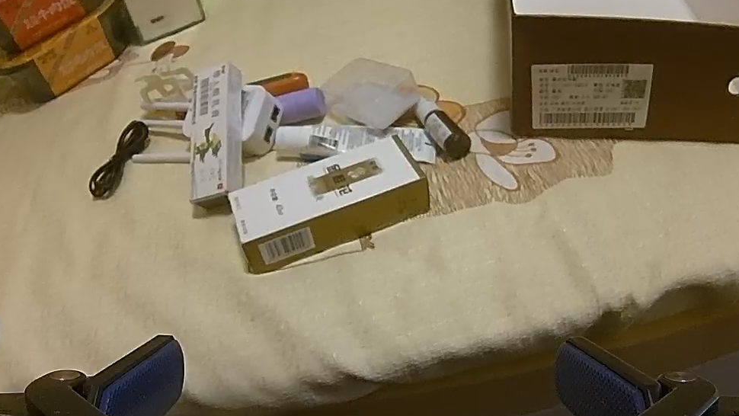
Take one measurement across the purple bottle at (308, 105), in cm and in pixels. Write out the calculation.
Actual size ~ 4.4 cm
Edges: (280, 112), (325, 102)
Apparent size = sqrt((325 - 280)**2 + (112 - 102)**2) = 46 px
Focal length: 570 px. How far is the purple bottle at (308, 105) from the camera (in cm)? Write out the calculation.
Distance from the camera = focal length * actual size / apparent size = 570 * 4.4 / 46 = 54.5 cm
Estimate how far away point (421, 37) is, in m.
0.627
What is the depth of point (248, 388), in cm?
37.2
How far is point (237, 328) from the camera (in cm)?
39.4
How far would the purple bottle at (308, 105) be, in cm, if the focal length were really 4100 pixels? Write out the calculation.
Distance from the camera = focal length * actual size / apparent size = 4100 * 4.4 / 46 = 392.2 cm
